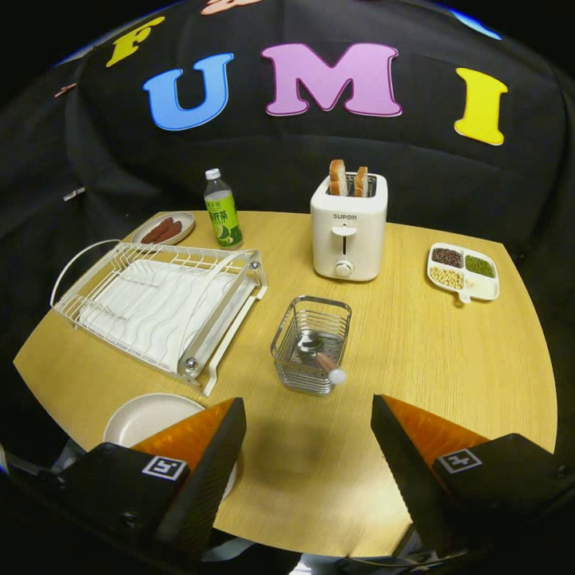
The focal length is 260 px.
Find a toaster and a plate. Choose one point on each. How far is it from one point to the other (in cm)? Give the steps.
Toaster: at (350, 218), depth ≈ 36.4 cm
Plate: at (154, 410), depth ≈ 27.7 cm
Offset across the image ≈ 40.8 cm
Depth offset = 36.4 - 27.7 = 8.7 cm
Straight-line distance = √(offset across the image² + depth offset²) = √(40.8² + 8.7²) = 41.7 cm
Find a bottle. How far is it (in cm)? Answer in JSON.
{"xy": [218, 196], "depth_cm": 46.4}
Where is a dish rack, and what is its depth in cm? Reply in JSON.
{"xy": [161, 300], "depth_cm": 44.1}
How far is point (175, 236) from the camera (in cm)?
58.7
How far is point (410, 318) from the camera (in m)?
0.387
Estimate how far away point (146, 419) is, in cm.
26.6
